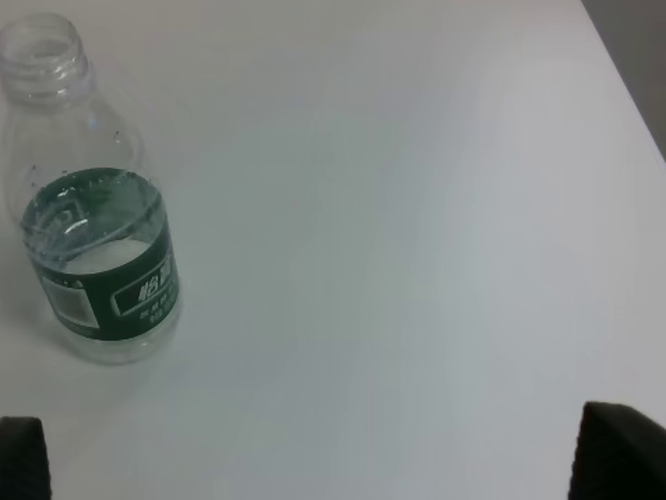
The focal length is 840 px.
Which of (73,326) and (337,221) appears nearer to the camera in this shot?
(73,326)

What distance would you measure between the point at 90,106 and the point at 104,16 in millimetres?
276

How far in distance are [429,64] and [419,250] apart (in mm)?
146

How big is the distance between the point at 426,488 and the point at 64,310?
0.171 meters

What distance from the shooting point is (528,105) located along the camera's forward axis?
19.75 inches

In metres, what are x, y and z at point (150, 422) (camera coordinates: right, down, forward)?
(-0.081, 0.076, 0.365)

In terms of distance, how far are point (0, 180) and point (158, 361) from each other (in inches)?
5.99

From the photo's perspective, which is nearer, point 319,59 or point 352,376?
point 352,376

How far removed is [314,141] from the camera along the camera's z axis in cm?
48.0

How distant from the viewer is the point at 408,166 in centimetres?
46.9

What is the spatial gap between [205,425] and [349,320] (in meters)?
0.086

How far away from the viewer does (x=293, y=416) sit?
14.52 inches

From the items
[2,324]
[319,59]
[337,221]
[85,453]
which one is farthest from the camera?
[319,59]

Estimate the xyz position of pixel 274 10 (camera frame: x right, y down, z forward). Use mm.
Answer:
(-39, -156, 556)

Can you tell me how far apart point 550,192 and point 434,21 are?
155mm

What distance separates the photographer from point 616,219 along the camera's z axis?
17.58 inches

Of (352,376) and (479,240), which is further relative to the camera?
(479,240)

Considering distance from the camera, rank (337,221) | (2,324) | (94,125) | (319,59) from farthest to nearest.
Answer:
(319,59), (337,221), (2,324), (94,125)

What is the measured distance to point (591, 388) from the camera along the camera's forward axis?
382mm

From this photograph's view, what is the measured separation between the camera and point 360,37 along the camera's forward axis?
0.540m

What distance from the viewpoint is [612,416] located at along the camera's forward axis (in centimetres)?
11.5

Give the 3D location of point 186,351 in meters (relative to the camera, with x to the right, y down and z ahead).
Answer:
(-0.069, 0.047, 0.389)

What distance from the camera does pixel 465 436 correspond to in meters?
0.365
